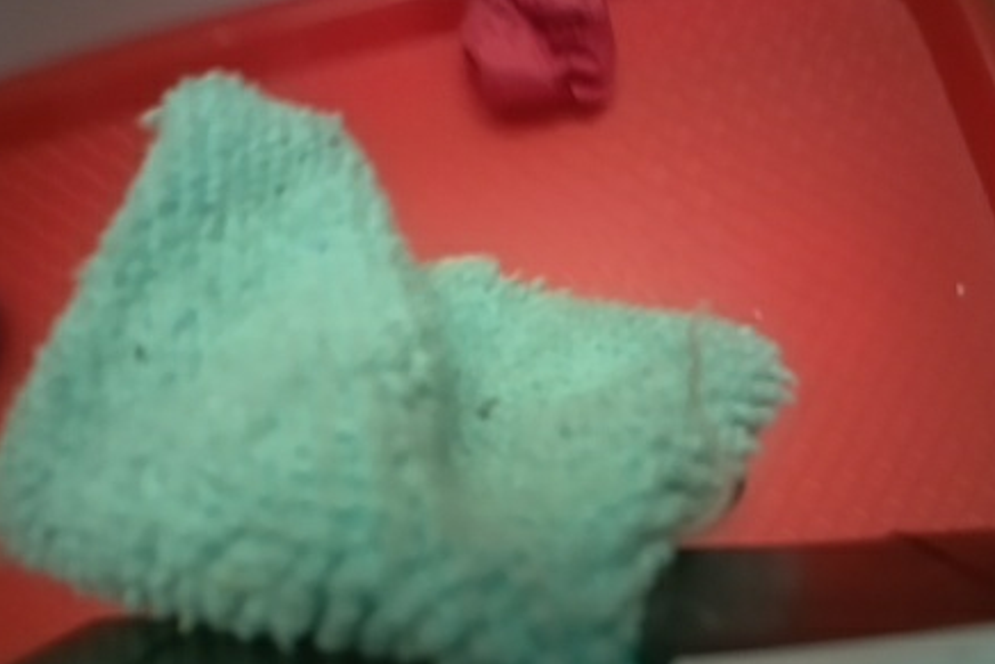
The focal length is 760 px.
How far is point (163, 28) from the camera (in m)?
0.239
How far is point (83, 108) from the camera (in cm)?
24.1
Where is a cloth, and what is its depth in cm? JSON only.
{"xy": [535, 28], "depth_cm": 21.7}
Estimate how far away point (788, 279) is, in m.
0.243
